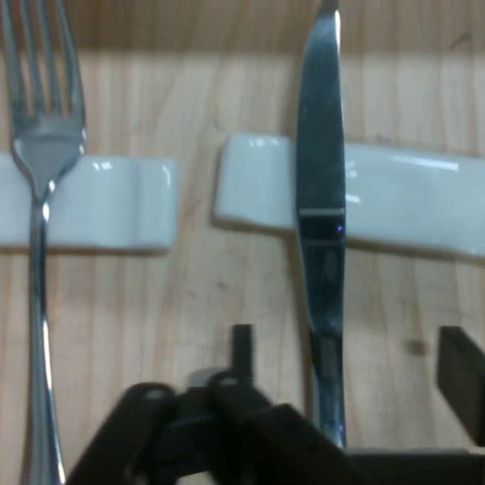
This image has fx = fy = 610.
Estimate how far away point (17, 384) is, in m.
0.24
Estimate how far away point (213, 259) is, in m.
0.23
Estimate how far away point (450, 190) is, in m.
0.22
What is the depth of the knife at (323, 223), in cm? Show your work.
Real size ≈ 1.7 cm
Endpoints: (297, 223), (345, 223)
Size in pixels = 345 − 297 = 48 px
Distance = focal length × real size / size in pixels = 610 × 1.7 / 48 = 21.6 cm
